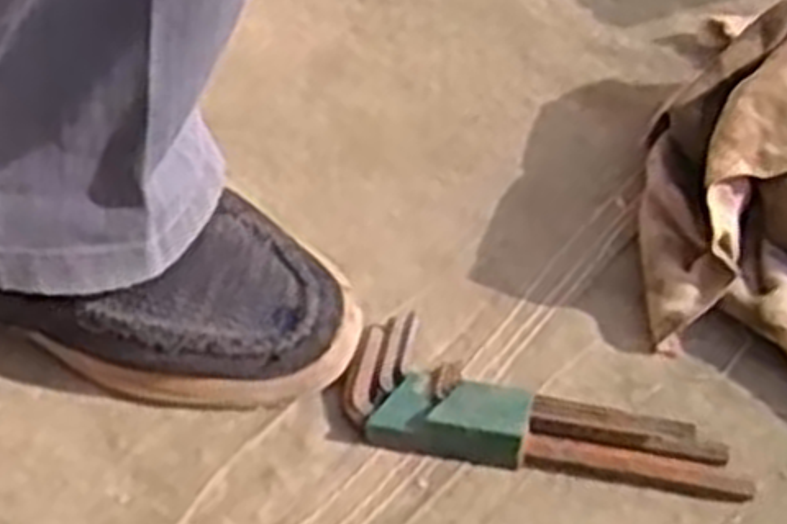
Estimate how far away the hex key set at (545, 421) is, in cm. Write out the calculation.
Edge pixels: (361, 341), (754, 498)
True size ≈ 18.2 cm
Size in pixels = √((754 − 361)² + (498 − 341)²) = 423 px
Focal length ≈ 1290 px
Depth = focal length × true size / size in pixels = 1290 × 18.2 / 423 = 55.5 cm
